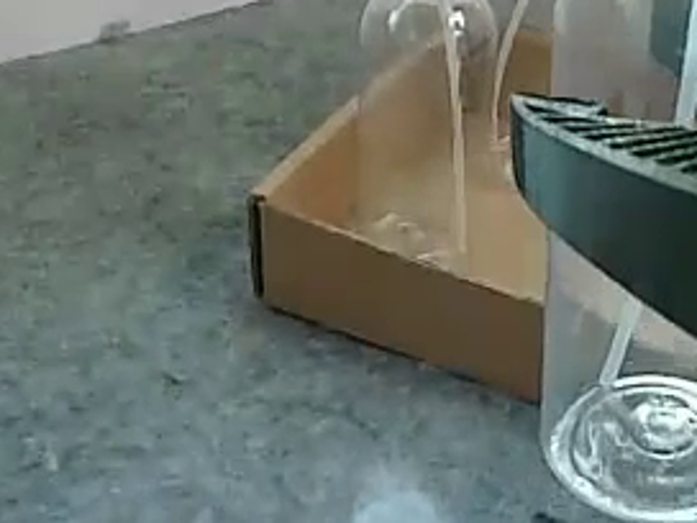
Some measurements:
Distance of pixel x=490, y=44 from the lens (inches)? Round it. -> 14 inches
Estimate the true distance between pixel x=600, y=26 and pixel x=101, y=152. Report lengths in inches. Round it. -> 13 inches
What's the distance from my viewpoint to pixel x=29, y=419 (inches)? Round it. -> 13 inches
Which lies at the greater depth: pixel x=600, y=26 or pixel x=485, y=267? -> pixel x=485, y=267
Is pixel x=137, y=498 further back in the scene than pixel x=101, y=152? -> nope
Say whether pixel x=465, y=32 is located less than 6 inches from the camera that shot this. -> nope
Q: distance between pixel x=485, y=267 and pixel x=490, y=44 (inches)? Round it. -> 3 inches
